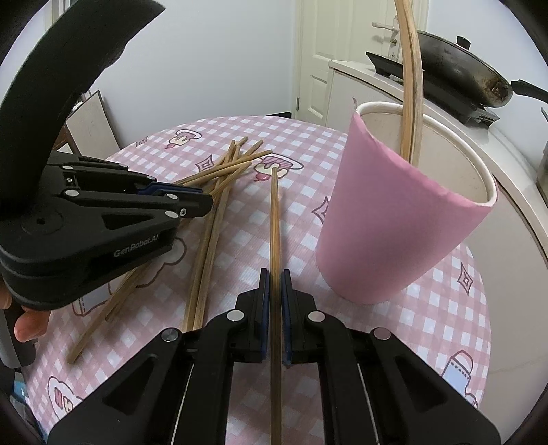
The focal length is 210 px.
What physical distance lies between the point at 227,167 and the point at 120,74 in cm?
143.4

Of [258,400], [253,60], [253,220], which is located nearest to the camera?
[258,400]

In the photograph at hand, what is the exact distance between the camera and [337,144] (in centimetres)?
25.2

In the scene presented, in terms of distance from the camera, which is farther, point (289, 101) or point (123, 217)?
point (289, 101)

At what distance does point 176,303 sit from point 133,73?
1.494 metres

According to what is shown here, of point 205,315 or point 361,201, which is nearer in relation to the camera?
point 361,201

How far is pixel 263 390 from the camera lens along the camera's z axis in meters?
0.099

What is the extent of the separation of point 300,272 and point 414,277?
0.262 feet

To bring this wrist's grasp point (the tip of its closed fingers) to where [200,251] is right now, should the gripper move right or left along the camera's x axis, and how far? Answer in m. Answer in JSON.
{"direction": "left", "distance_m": 0.056}

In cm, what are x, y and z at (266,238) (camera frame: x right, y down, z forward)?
(-0.5, 1.3, 16.7)

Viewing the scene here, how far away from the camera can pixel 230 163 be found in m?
0.195

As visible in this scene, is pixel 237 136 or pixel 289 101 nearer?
pixel 237 136

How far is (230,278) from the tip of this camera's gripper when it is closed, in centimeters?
3.6

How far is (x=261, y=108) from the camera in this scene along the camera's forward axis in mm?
1487

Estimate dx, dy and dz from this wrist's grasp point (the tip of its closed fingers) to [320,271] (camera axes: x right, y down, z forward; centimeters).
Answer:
(3.3, -0.1, 2.1)

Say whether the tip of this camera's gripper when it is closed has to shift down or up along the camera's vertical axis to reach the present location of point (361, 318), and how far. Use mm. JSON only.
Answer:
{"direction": "down", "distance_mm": 30}

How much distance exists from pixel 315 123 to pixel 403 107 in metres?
1.458

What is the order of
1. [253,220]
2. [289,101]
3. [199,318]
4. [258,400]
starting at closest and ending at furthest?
[258,400] → [199,318] → [253,220] → [289,101]

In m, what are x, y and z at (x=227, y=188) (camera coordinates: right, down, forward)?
(-0.042, -0.032, 0.193)

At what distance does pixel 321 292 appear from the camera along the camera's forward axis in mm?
140

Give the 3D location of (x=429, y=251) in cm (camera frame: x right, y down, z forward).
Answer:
(6.6, 1.2, 7.2)

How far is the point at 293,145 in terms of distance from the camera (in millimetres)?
248

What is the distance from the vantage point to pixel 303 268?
15.1cm

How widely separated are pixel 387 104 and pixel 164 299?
0.194 metres

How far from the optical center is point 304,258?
0.156 meters

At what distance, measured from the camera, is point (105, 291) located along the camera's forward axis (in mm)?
132

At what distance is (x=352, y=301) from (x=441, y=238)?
0.284 ft
